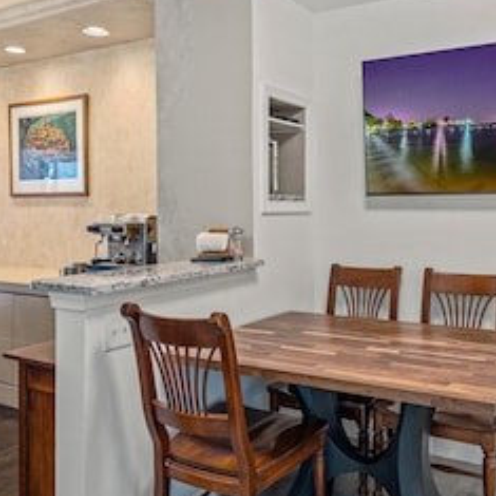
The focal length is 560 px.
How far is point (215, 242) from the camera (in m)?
2.719
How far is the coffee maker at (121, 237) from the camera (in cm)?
273.4
